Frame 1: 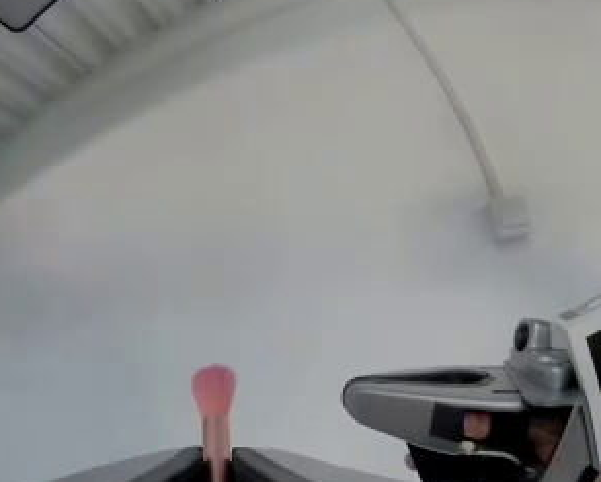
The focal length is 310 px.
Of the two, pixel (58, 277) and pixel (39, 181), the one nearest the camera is pixel (58, 277).
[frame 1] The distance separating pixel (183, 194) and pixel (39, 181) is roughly 86 cm.
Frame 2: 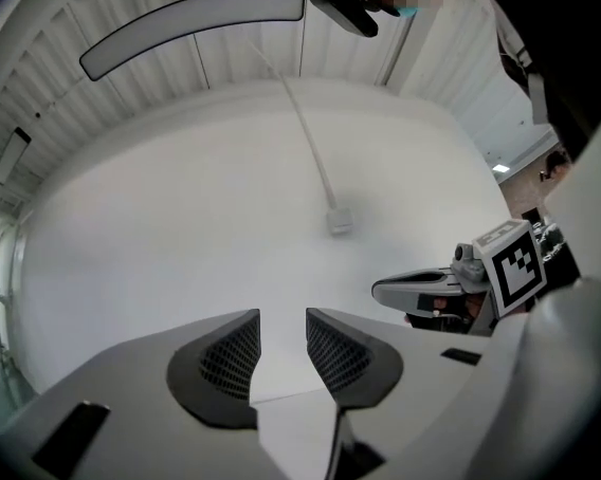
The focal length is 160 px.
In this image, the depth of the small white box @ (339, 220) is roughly 54 cm.
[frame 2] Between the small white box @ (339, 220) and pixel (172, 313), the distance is 67 cm.
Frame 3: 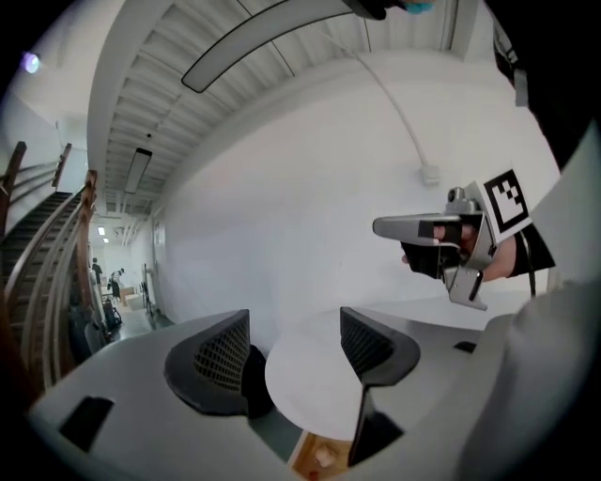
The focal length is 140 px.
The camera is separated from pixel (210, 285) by 116 cm.
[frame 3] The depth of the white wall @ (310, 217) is 75 cm.
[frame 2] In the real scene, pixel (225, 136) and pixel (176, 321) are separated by 84 cm, point to point.
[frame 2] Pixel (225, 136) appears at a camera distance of 64 cm.
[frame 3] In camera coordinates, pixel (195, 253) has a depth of 128 cm.
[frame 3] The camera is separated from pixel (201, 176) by 126 cm.
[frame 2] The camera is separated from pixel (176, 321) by 42 cm.
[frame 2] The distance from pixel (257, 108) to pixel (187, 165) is 52 cm.
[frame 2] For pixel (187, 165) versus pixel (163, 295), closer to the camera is pixel (163, 295).
